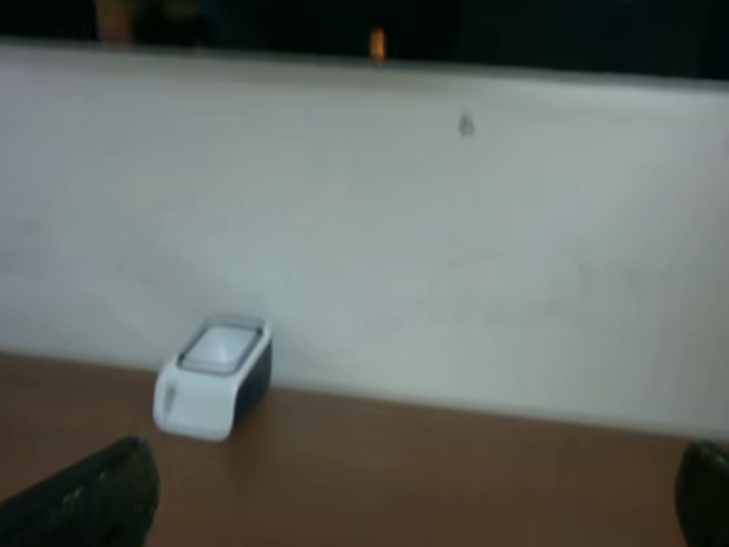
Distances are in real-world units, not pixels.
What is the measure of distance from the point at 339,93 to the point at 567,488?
0.476 m

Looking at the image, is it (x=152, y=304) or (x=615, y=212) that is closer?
(x=615, y=212)

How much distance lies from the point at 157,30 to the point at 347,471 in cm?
53.5

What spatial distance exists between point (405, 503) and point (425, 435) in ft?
0.396

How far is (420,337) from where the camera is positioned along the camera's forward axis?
0.649m

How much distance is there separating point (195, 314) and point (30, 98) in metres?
0.322

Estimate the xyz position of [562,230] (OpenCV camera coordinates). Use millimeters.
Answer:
(224, -48, 585)

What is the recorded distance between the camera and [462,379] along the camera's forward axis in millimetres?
651

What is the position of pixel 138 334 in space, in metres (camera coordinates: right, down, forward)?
(-0.290, 0.079, 0.723)

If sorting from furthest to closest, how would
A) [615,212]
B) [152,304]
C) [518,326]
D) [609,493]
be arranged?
[152,304]
[518,326]
[615,212]
[609,493]

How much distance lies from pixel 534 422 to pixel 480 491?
0.166m

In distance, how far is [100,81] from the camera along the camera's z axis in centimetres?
65.3

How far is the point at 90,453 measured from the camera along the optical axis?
1.763 feet

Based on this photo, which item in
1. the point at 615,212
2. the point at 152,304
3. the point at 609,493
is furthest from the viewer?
the point at 152,304

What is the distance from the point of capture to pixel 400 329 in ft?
2.136

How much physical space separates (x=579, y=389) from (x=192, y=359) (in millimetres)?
445

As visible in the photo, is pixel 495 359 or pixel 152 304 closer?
pixel 495 359

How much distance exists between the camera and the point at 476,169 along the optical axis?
23.17 inches

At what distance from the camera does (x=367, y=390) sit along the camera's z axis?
26.73 inches

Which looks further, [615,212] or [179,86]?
[179,86]

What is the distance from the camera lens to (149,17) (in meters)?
0.637

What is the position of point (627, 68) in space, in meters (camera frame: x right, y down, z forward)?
(0.283, -0.221, 0.548)

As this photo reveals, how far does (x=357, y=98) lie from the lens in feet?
1.955
